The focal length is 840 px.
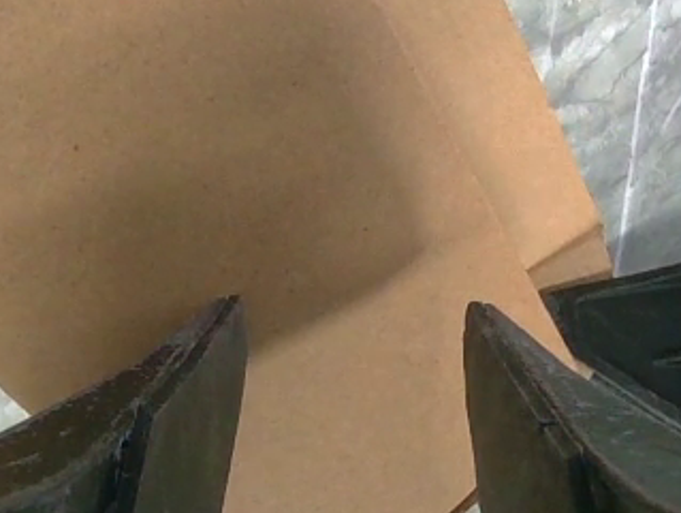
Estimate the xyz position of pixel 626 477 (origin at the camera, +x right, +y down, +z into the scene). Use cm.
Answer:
(2.5, 1.9, 7.3)

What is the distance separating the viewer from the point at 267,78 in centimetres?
14.1

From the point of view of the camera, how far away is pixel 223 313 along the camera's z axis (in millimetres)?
141

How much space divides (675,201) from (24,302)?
0.221 m

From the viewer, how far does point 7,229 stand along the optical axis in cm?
12.9

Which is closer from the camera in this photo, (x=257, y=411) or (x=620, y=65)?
(x=257, y=411)

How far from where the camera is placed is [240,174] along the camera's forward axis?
0.144 m

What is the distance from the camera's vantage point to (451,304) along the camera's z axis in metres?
0.175

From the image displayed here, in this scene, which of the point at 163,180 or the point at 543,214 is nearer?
the point at 163,180

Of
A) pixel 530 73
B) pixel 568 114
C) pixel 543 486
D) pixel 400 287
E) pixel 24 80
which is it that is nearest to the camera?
pixel 543 486

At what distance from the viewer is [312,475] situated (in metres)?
0.173

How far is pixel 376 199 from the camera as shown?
0.159 metres

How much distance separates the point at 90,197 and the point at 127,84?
0.019 metres

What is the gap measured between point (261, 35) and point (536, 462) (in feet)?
0.267

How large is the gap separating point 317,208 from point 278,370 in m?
0.032

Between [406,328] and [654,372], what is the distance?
8.6 centimetres

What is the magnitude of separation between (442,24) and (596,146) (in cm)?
8.0

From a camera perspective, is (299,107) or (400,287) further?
(400,287)

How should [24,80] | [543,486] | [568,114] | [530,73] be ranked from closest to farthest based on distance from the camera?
[543,486], [24,80], [530,73], [568,114]

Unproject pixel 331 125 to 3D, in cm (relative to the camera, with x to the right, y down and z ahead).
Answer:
(-0.1, -2.4, 14.9)

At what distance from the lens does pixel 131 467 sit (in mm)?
89

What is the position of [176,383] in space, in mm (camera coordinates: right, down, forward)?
(-21, 16, 108)

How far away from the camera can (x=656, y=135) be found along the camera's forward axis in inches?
10.46
